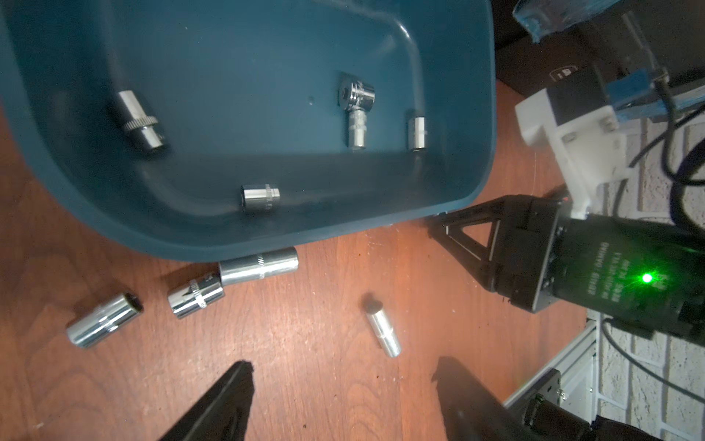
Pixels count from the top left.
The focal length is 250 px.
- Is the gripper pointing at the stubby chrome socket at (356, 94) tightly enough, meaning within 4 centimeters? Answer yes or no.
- no
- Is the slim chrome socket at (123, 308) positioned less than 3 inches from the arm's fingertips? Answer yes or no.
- no
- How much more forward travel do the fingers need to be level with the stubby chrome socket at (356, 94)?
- 13.7 centimeters
